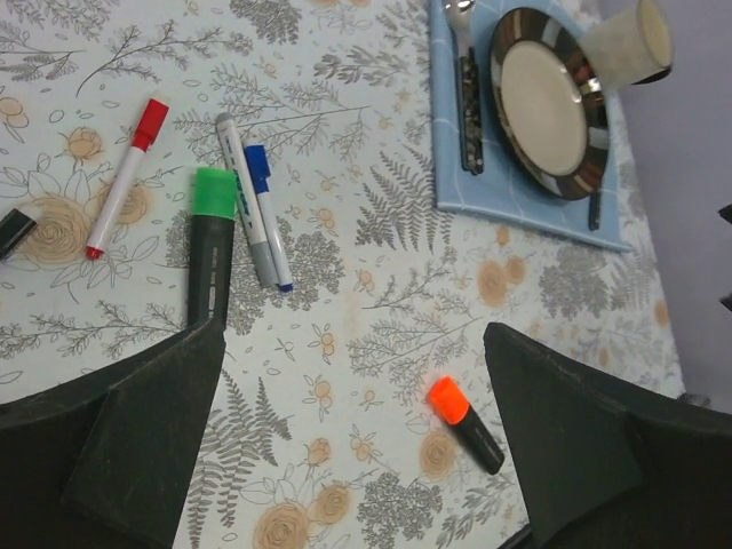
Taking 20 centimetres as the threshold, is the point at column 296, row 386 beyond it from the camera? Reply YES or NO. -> YES
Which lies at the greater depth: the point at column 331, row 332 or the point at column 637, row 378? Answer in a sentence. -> The point at column 637, row 378 sits farther back.
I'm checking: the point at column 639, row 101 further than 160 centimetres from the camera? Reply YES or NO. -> NO
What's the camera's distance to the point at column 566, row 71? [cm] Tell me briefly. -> Close to 54.4 centimetres.
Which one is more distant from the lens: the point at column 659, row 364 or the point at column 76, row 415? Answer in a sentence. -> The point at column 659, row 364 is the more distant one.
